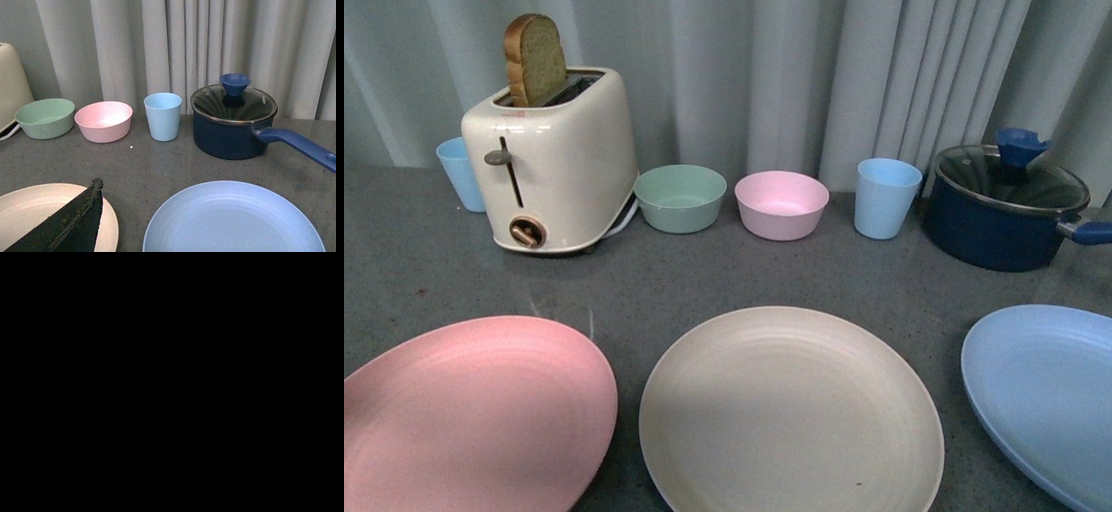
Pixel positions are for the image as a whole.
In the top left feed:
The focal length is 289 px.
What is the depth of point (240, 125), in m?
0.501
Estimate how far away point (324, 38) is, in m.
0.588
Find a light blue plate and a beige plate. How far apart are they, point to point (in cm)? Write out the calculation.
Light blue plate: at (234, 244), depth ~ 38.3 cm
Beige plate: at (6, 229), depth ~ 39.1 cm
Offset across the image ~ 31.1 cm
Depth offset = 39.1 - 38.3 = 0.8 cm
Distance = sqrt(offset across the image**2 + depth offset**2) = sqrt(31.1**2 + 0.8**2) = 31.1 cm
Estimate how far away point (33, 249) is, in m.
0.068
